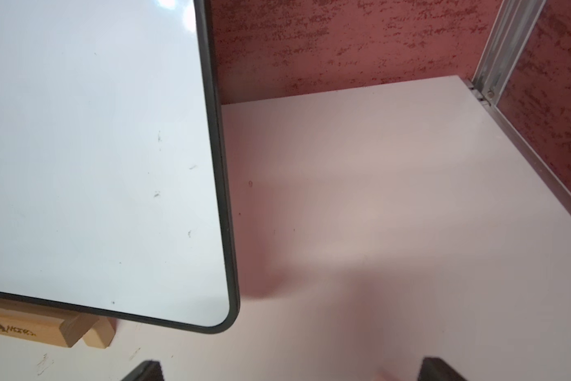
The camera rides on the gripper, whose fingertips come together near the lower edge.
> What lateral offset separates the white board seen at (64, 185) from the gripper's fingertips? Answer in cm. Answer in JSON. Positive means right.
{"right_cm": -12.8}
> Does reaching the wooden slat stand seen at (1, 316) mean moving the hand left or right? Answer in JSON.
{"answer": "left"}
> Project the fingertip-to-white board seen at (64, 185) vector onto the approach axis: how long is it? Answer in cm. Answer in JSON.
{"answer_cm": 8.4}
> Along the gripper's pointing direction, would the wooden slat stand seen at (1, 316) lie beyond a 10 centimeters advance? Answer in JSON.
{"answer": false}
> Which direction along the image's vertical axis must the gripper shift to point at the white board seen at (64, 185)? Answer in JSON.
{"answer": "up"}
